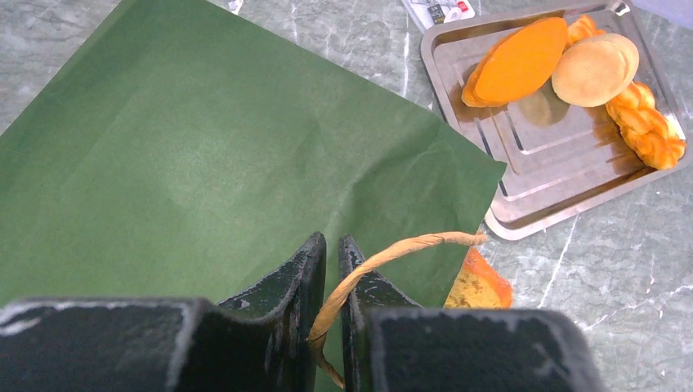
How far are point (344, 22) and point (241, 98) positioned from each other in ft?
0.481

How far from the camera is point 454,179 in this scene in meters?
0.379

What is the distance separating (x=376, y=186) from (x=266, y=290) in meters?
0.270

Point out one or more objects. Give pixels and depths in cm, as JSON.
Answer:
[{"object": "green bag", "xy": [204, 156], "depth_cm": 31.7}]

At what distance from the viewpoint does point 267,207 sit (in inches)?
12.74

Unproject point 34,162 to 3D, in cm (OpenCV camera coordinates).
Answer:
(-25.7, -2.9, 28.8)

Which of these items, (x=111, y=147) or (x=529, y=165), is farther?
(x=529, y=165)

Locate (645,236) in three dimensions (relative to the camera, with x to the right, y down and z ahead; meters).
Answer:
(0.379, 0.048, 0.440)

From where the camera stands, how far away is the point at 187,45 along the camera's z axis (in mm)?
337

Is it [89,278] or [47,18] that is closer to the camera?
[89,278]

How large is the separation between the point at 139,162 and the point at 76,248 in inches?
3.35

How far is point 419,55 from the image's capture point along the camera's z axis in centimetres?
40.1

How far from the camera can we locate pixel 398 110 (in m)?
0.370

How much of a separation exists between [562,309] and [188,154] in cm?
42.7

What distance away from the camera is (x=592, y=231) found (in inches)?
16.59

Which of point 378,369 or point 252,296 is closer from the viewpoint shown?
point 378,369

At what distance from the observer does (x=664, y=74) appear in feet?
1.600

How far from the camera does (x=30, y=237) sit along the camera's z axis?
278 mm
